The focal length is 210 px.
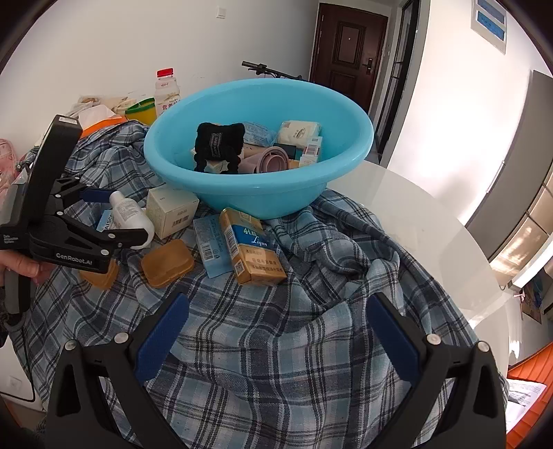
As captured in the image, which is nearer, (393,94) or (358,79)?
(393,94)

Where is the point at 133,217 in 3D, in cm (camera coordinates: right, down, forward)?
(-15.4, -1.6, 19.3)

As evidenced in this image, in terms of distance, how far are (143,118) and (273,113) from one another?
1.334ft

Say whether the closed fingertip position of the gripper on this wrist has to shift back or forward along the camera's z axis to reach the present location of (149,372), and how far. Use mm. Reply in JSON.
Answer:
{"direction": "back", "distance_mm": 70}

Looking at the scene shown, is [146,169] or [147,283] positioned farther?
[146,169]

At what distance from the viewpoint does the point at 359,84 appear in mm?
2959

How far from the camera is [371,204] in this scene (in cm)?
34.5

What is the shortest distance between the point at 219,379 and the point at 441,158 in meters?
1.76

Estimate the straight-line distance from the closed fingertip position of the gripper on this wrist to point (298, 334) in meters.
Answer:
0.06

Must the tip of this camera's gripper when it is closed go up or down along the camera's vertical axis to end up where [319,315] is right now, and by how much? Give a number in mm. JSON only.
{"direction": "down", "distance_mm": 43}

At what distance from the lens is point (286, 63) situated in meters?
2.02

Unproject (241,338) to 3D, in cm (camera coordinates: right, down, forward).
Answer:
(-3.0, 9.3, 16.8)

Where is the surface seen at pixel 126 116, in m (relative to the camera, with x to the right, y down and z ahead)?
(-0.444, -0.342, 0.446)

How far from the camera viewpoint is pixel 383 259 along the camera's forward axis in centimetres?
21.5

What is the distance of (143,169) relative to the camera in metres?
0.33

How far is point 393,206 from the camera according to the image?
1.149 feet

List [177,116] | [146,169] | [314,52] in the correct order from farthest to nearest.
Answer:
[314,52] → [146,169] → [177,116]

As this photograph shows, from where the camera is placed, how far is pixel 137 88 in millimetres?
628

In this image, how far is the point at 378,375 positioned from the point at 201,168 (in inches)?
11.78

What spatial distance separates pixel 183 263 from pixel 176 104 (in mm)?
264

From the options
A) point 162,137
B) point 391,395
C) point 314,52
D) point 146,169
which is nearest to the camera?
point 391,395

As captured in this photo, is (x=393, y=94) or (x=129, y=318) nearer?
(x=129, y=318)

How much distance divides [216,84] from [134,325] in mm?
1486

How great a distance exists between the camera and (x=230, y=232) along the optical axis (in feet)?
0.69

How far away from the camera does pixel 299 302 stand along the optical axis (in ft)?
0.63

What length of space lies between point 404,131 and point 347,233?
1.39m

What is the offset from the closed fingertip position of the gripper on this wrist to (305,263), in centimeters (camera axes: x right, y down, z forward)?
(3.4, -0.1, 11.2)
